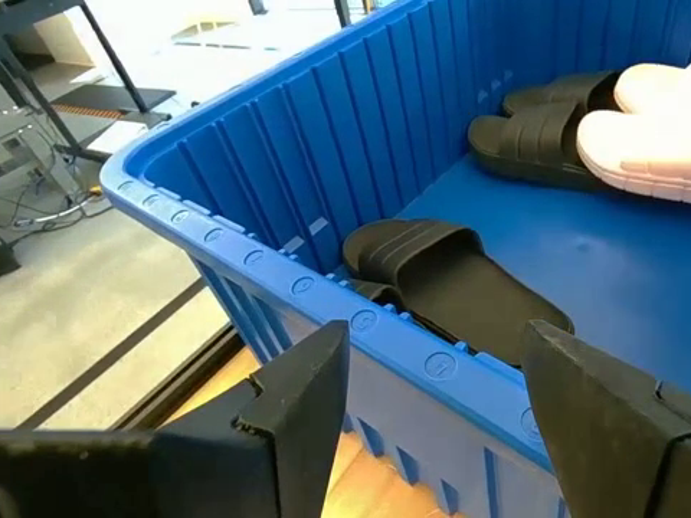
[request] Do you think the spot at pixel column 520, row 228 or the spot at pixel column 95, row 111 is closer to the camera?
[reply] the spot at pixel column 520, row 228
[request] Do you think the spot at pixel column 298, row 376 or the spot at pixel column 364, row 197 is closer to the camera?
[reply] the spot at pixel column 298, row 376
[request] Do you think the spot at pixel column 589, row 48 or the spot at pixel column 7, row 219 is closer to the camera?
[reply] the spot at pixel column 589, row 48
[request] how far is the spot at pixel column 298, row 376 from the spot at pixel column 520, row 228 in real life
Answer in cm.
[reply] 43.1 centimetres
[request] Guess how far the spot at pixel column 556, row 357 is from the lens. Answer in cm.
[reply] 8.2 centimetres
[request] Measure the spot at pixel column 589, row 48 to the spot at pixel column 95, row 111, straight line. Answer in cm.
[reply] 400.3 centimetres
[request] Find the real distance, not the image one, between the spot at pixel column 7, row 219 and the spot at pixel column 364, row 197. Answer in cm.
[reply] 294.5 centimetres
